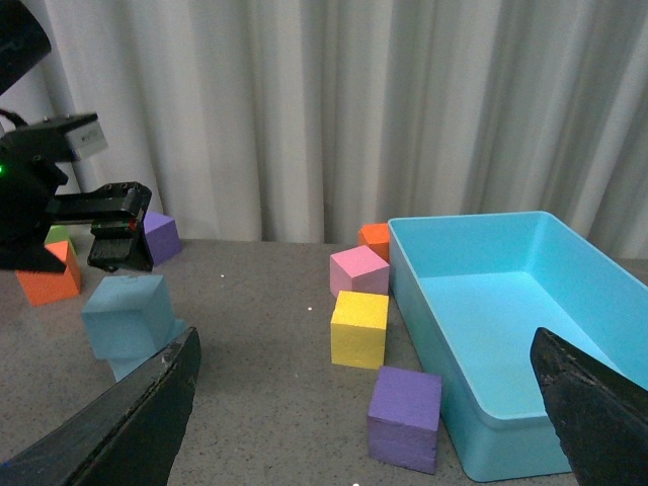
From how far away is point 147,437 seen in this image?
0.244ft

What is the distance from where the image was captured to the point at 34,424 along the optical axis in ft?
1.288

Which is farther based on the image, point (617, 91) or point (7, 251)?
point (617, 91)

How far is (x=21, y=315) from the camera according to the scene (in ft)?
1.746

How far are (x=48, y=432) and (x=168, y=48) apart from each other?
498mm

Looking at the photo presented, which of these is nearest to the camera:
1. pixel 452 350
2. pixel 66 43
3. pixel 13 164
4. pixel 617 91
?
pixel 13 164

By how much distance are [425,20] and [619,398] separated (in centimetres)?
62.5

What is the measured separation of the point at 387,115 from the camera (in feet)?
1.970

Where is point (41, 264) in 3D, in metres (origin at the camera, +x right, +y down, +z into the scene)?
(-0.202, 0.012, 0.285)

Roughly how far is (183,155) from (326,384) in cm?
43.4

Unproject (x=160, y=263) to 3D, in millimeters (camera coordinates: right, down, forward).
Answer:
(-262, 25, 642)

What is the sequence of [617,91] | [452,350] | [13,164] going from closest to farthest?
[13,164], [452,350], [617,91]

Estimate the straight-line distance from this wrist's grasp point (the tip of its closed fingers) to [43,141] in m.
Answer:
0.266

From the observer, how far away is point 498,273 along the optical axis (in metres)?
0.612

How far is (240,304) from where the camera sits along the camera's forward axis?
0.552 m

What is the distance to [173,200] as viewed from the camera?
70.1 cm

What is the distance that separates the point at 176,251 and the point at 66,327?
0.202 meters

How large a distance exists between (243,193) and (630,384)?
2.085 ft

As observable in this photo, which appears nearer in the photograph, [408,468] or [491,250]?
[408,468]

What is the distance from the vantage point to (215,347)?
0.481 meters

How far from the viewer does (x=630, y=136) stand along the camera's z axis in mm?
618

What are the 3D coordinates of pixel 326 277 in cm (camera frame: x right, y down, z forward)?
(0.3, 4.5, 61.0)

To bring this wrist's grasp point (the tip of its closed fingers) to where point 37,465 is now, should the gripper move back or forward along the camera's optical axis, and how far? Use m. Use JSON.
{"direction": "back", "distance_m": 0.042}

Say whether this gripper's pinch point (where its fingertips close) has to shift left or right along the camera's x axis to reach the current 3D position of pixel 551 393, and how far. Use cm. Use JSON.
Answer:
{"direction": "right", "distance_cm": 4.4}

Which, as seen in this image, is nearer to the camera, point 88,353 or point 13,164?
point 13,164

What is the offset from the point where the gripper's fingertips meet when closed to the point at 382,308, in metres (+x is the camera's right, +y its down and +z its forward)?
(0.055, 0.043, 0.340)

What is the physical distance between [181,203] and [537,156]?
58.9 cm
